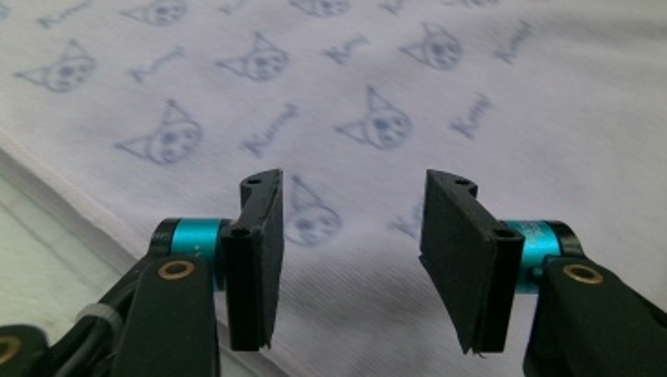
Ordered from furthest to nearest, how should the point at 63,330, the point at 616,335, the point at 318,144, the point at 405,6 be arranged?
the point at 405,6
the point at 318,144
the point at 63,330
the point at 616,335

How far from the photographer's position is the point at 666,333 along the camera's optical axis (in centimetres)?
5.8

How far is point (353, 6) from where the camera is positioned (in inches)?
8.30

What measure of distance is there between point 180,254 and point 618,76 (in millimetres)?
218

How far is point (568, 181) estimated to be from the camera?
160 mm

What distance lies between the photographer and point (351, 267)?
13.3 cm

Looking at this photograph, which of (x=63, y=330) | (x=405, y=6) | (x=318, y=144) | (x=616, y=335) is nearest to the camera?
(x=616, y=335)

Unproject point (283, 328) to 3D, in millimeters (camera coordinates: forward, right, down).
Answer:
(120, -15, 42)

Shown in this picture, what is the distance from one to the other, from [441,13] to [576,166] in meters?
0.10

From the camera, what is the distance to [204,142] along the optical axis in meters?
0.15

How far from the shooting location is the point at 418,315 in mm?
126

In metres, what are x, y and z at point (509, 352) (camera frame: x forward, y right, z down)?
(0.115, 0.050, 0.046)

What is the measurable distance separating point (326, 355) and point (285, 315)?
0.055 feet

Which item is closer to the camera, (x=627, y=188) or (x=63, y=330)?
(x=63, y=330)

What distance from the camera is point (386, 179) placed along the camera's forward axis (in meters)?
0.15

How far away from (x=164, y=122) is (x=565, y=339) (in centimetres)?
15.0

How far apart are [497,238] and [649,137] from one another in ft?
0.50

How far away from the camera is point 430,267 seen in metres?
0.10

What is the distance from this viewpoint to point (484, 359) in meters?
0.12

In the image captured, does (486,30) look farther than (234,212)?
Yes

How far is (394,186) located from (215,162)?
0.224ft

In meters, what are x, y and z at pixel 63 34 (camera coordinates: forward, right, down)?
(0.182, -0.128, -0.073)

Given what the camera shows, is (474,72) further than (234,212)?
Yes
